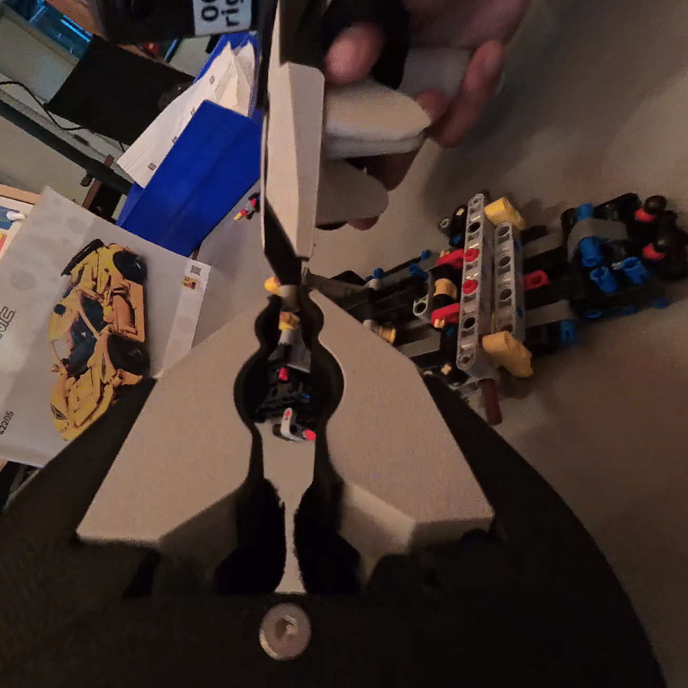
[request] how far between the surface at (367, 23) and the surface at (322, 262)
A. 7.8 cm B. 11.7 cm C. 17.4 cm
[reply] C. 17.4 cm
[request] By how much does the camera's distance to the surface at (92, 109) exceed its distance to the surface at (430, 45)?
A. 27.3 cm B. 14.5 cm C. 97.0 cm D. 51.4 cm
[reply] C. 97.0 cm
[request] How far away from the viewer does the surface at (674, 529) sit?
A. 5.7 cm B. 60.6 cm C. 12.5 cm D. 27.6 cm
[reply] C. 12.5 cm
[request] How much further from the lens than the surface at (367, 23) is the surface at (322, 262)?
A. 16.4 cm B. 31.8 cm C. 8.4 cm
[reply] A. 16.4 cm
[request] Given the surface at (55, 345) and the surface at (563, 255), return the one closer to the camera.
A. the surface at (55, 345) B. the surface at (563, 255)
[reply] B. the surface at (563, 255)
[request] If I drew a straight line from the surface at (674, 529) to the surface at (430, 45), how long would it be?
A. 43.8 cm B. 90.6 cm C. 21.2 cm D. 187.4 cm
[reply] C. 21.2 cm
